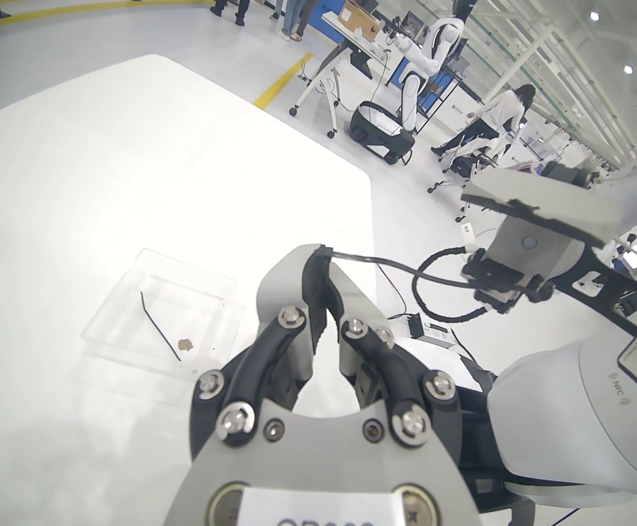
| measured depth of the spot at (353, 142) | 2.5 meters. |
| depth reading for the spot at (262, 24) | 3.4 meters. |
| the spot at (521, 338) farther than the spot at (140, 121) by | 1.5 meters. |
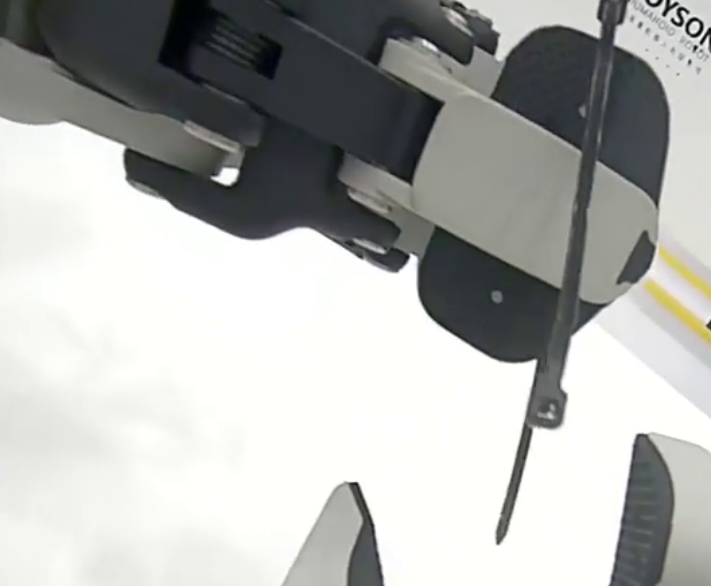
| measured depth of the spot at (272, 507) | 0.3 meters. |
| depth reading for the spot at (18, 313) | 0.4 meters. |
